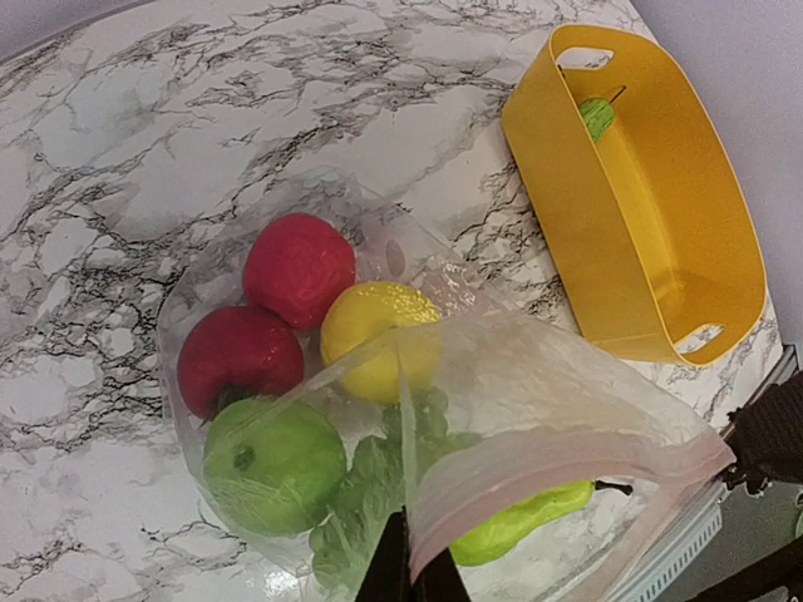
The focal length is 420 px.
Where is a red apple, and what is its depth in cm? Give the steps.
Pixel: (299, 266)
Opposite edges: (275, 312), (327, 223)
Size in pixels = sqrt((327 - 275)**2 + (312 - 223)**2) = 103 px
Actual size ~ 6.4 cm
Distance from the camera = focal length * actual size / size in pixels = 420 * 6.4 / 103 = 26.1 cm
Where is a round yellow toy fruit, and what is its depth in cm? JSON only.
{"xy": [372, 307], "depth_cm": 24.0}
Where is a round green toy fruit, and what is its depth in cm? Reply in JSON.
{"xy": [274, 457], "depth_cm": 18.3}
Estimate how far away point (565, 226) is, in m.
0.336
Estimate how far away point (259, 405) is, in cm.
20.5
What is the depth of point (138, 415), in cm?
26.5
